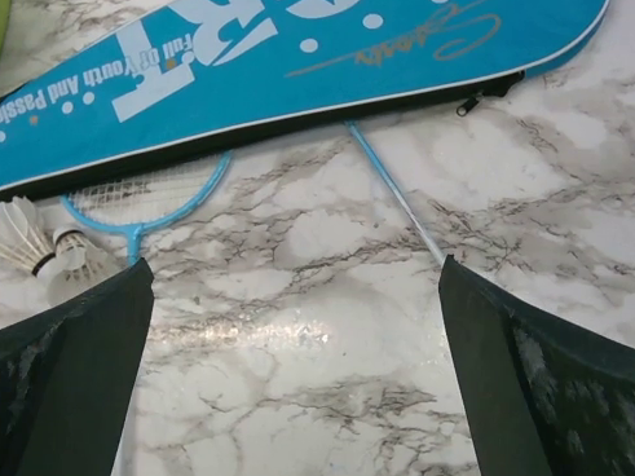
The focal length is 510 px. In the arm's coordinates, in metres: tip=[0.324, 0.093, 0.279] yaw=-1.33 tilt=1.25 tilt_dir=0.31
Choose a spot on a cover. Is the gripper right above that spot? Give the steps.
Cover: pixel (287, 23)
Where the gripper would land: (376, 356)
Error right in the picture: about -0.064 m
Error up in the picture: about 0.296 m
Picture right, in the arm's axes = (cos(yaw), sin(yaw)) = (cos(-1.33), sin(-1.33)) = (0.238, -0.971)
Picture up, in the arm's axes = (-sin(yaw), cos(yaw)) = (0.971, 0.238)
Move = error right * picture right + error up * picture up = -0.064 * (0.238, -0.971) + 0.296 * (0.971, 0.238) = (0.272, 0.133) m
New position = tip + move = (0.324, 0.093) + (0.272, 0.133) = (0.596, 0.226) m
Distance to move = sqrt(0.272^2 + 0.133^2) = 0.303 m
Lined up (within 0.02 m)? 0.303 >= 0.02, so no
